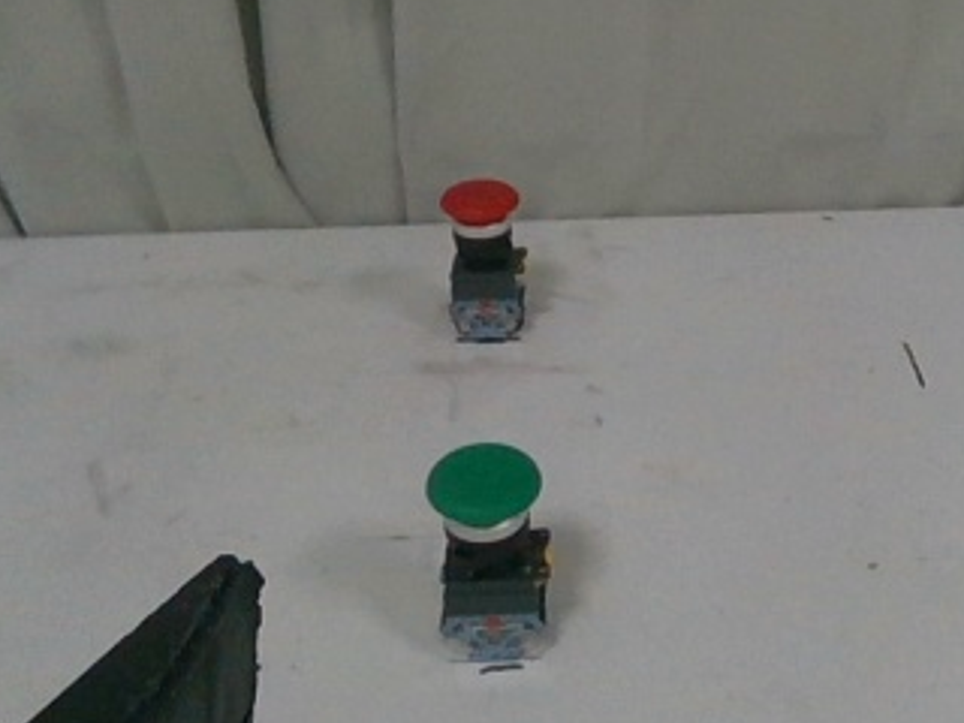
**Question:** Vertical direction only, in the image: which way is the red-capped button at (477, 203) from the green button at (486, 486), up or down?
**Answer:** Up

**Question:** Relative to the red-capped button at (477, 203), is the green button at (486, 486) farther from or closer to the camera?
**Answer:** Closer

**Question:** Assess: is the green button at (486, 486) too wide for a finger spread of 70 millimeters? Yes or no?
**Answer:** No

